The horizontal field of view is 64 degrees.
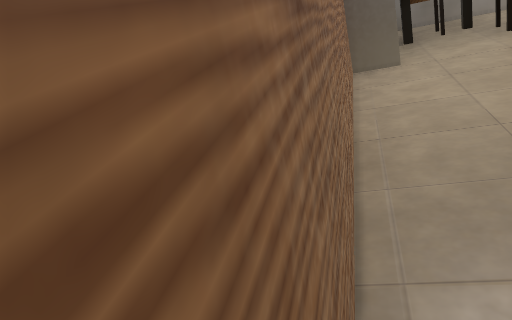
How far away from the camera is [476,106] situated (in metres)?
2.408

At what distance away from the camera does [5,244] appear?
116 mm

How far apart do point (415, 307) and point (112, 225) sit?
1129mm

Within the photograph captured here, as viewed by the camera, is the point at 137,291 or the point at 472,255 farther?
the point at 472,255

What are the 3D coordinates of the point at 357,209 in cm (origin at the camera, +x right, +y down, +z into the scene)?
(40.7, 19.9, 163.8)

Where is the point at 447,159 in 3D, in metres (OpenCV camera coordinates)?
(0.876, -0.002, 1.867)

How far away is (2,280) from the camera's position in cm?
11.4

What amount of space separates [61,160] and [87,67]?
0.041m

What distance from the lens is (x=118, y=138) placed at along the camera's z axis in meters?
0.173

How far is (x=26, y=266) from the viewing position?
12.2 cm

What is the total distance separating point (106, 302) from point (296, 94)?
1.676ft

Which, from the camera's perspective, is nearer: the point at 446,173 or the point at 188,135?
the point at 188,135

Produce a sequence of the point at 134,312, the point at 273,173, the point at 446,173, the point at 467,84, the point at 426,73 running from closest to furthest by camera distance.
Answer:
the point at 134,312 < the point at 273,173 < the point at 446,173 < the point at 467,84 < the point at 426,73

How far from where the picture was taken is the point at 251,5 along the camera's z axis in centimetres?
42.2

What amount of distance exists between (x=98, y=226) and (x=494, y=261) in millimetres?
1325

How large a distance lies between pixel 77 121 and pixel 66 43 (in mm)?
29

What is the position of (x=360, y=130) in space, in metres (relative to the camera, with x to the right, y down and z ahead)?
(0.630, -0.178, 2.463)

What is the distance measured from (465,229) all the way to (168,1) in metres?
1.401

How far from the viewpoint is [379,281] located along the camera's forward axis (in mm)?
1231

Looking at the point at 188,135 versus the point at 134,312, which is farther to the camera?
the point at 188,135

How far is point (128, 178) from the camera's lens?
0.177 metres

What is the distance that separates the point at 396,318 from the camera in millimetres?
1088

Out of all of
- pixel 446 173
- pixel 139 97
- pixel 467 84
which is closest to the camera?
pixel 139 97
